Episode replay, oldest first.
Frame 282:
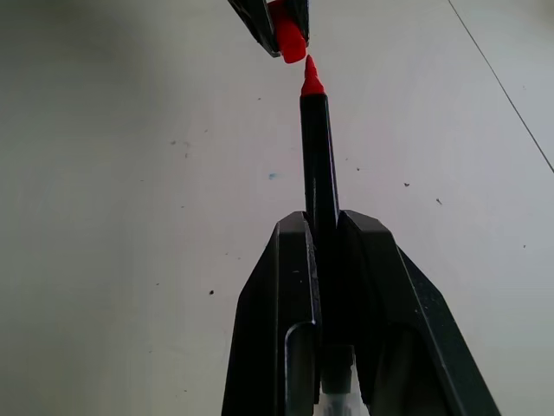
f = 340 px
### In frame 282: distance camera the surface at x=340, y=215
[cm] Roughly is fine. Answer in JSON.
{"estimate_cm": 9}

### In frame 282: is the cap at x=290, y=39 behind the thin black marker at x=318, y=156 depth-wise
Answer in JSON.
{"estimate": true}

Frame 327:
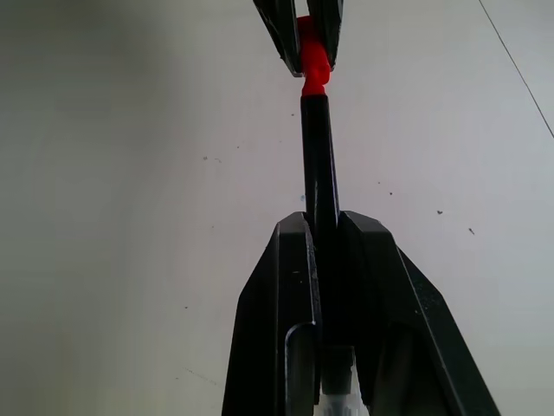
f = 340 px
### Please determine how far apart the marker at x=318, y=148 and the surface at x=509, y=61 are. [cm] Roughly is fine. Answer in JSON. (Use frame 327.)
{"estimate_cm": 28}

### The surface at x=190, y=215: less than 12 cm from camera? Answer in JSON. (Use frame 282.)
{"estimate": false}

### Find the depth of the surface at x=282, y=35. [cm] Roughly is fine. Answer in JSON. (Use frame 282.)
{"estimate_cm": 13}

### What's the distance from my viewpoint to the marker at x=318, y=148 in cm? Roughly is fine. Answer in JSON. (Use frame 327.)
{"estimate_cm": 10}

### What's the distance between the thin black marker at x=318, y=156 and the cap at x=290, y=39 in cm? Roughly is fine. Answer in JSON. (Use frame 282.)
{"estimate_cm": 6}

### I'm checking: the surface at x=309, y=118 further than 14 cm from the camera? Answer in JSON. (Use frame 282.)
{"estimate": false}

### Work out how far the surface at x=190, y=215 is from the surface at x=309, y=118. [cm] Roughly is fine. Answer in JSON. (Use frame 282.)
{"estimate_cm": 10}

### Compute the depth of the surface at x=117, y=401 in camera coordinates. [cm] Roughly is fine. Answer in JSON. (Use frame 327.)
{"estimate_cm": 12}

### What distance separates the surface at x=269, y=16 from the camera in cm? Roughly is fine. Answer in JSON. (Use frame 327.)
{"estimate_cm": 10}

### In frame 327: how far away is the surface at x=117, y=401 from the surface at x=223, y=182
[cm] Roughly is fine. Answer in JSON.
{"estimate_cm": 10}

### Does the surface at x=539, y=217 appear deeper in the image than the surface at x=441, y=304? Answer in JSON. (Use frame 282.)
{"estimate": true}

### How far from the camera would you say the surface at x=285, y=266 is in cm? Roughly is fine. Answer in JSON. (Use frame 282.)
{"estimate_cm": 7}

